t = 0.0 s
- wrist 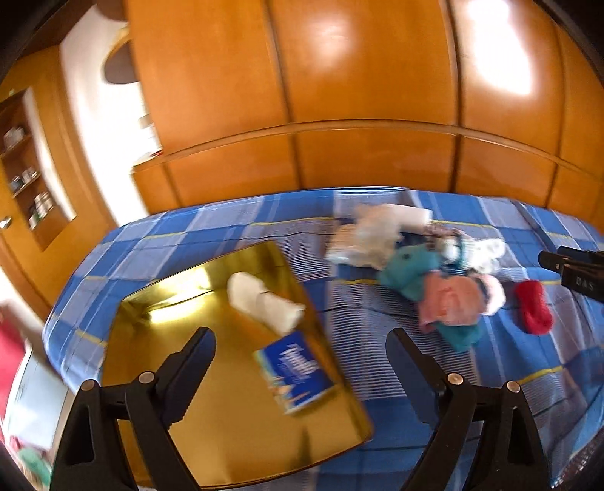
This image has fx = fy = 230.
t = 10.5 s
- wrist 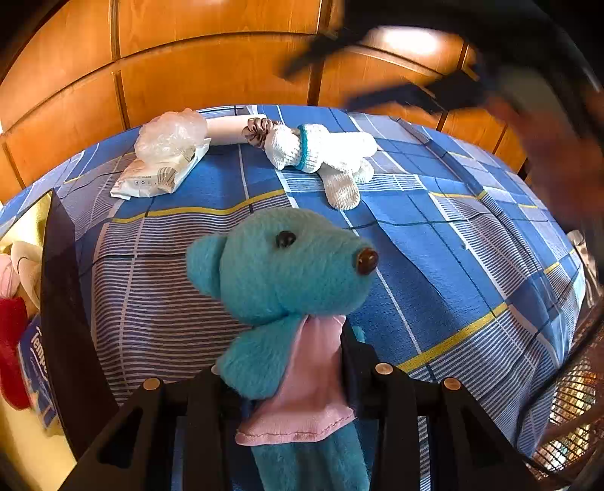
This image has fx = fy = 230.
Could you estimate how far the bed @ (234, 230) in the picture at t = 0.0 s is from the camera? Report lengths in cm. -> That's 44.8 centimetres.
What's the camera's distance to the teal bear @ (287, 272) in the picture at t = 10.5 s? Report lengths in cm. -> I'd estimate 8.0 centimetres.
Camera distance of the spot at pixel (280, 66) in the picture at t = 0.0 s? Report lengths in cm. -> Estimated at 34.6 centimetres.
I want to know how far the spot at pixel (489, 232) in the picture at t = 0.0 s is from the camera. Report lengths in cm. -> About 33.7 centimetres.
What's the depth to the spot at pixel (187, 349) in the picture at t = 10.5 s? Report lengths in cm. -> That's 10.8 centimetres.
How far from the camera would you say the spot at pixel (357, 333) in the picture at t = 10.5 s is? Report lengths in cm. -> The camera is 12.5 centimetres from the spot at pixel (357, 333) in the picture at t = 10.5 s.
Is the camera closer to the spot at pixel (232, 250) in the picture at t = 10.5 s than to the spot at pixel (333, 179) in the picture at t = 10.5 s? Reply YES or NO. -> YES
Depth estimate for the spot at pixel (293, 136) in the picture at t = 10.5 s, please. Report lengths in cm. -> It's roughly 18.2 centimetres from the lens.
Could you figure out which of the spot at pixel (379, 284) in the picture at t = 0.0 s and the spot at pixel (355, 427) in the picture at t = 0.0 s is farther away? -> the spot at pixel (379, 284) in the picture at t = 0.0 s
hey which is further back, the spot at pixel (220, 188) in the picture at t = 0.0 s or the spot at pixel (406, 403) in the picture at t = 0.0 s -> The spot at pixel (220, 188) in the picture at t = 0.0 s, I'd say.
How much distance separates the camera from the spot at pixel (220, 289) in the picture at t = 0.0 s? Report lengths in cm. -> Close to 33.3 centimetres.
